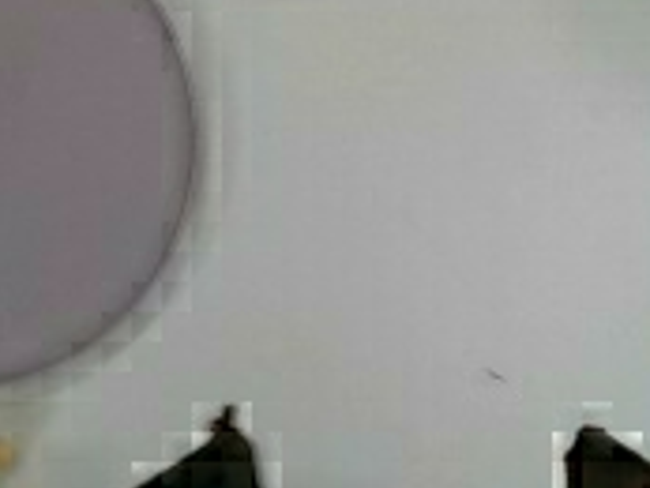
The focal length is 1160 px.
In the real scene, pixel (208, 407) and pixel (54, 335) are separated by 7.6cm, point to point.
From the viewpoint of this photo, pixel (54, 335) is 50.1cm away.
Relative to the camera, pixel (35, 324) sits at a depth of 50.0cm.
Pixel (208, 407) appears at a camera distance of 51.9cm.
